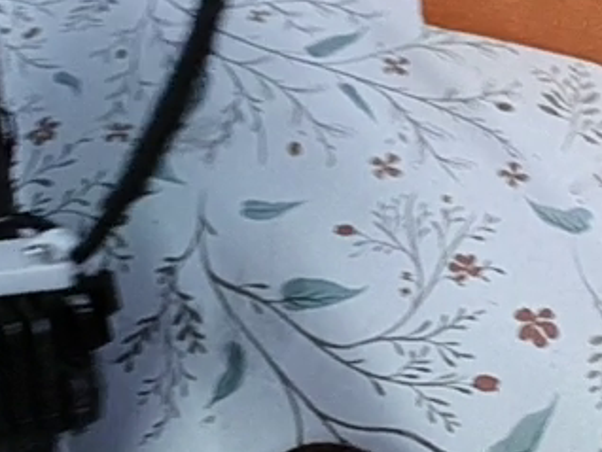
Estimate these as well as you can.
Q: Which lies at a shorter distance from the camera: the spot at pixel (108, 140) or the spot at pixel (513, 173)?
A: the spot at pixel (513, 173)
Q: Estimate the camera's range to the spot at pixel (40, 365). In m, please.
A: approx. 0.103 m
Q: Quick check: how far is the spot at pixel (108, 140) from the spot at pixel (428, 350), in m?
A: approx. 0.183 m
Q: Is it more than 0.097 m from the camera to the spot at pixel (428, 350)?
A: yes
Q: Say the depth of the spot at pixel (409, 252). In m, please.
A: approx. 0.249 m
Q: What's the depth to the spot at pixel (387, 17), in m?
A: approx. 0.329 m
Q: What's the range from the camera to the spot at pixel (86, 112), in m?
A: approx. 0.321 m
